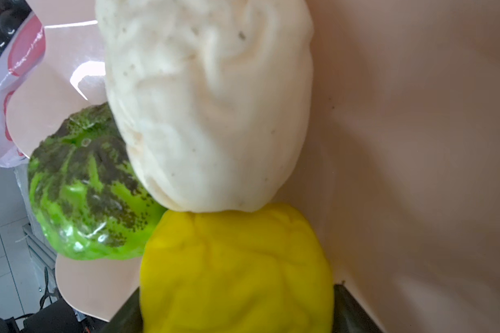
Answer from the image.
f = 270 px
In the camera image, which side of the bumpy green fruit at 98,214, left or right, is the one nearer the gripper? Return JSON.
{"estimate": "right"}
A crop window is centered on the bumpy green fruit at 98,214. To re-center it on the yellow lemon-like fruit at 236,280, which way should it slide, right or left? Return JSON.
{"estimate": "right"}
